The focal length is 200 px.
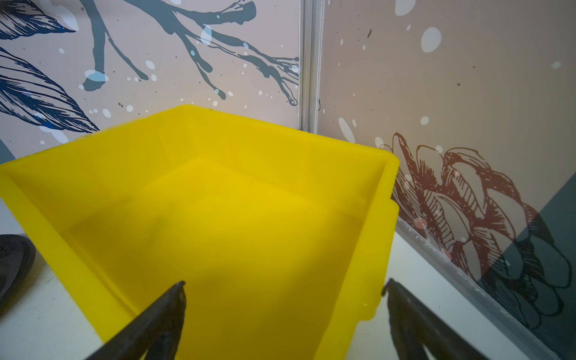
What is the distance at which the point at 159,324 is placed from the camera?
0.242 ft

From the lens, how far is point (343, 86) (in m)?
0.388

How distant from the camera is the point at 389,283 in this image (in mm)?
92

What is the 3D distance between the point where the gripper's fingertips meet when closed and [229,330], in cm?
12.2

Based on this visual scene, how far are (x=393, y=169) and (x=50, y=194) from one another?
392 mm

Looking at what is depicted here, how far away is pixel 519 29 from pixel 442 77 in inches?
2.50

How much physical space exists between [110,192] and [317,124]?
43.0 centimetres

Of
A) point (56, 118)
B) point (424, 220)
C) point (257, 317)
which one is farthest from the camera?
point (56, 118)

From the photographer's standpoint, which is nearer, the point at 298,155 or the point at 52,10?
the point at 298,155

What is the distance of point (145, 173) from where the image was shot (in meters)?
0.330

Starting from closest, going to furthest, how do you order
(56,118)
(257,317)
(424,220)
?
(257,317), (424,220), (56,118)

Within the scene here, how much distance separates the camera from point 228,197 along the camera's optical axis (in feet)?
1.007

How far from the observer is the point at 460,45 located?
7.98 inches

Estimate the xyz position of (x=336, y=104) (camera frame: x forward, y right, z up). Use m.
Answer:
(0.423, 0.103, 0.141)

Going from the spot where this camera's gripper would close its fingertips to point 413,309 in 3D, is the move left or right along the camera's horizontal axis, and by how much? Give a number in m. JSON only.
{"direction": "right", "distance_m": 0.048}

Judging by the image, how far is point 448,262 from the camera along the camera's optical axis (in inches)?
10.83

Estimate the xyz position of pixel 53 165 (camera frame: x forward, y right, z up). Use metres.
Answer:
(0.240, -0.278, 0.013)

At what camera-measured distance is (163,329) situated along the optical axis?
0.077 meters

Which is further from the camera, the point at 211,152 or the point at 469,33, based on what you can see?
the point at 211,152

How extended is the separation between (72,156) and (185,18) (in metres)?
0.278

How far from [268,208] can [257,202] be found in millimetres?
20

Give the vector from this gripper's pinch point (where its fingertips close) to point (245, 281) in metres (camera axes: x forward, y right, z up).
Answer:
(0.115, -0.042, -0.051)

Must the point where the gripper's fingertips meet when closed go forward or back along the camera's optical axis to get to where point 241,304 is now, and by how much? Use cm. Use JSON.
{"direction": "forward", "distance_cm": 9.8}

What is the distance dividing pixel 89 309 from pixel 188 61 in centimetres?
40.6

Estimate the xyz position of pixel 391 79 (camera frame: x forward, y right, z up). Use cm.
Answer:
(28.6, 14.7, 13.0)

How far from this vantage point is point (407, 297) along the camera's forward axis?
0.080m

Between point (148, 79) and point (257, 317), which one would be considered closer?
point (257, 317)
